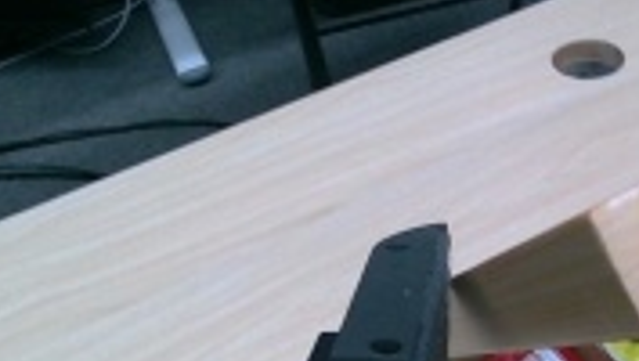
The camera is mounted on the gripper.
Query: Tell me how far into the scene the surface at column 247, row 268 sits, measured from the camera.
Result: 43.8 cm
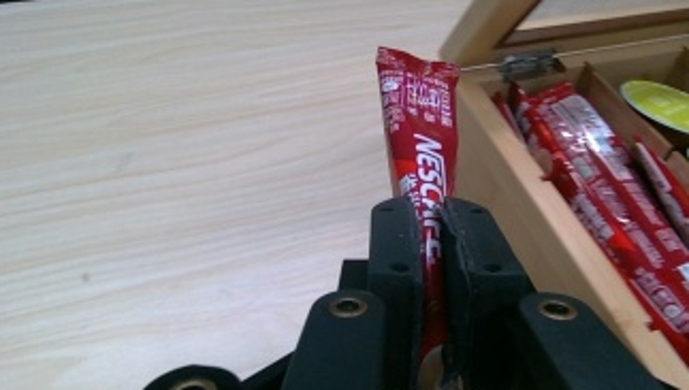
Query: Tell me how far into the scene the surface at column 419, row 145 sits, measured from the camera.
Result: 11.5 cm
